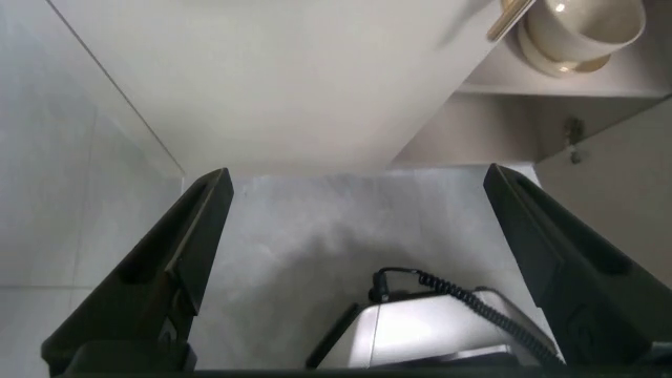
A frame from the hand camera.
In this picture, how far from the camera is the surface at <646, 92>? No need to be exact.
0.53 m

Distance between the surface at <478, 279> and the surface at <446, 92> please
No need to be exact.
0.59 m

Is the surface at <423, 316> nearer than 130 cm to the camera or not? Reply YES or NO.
YES

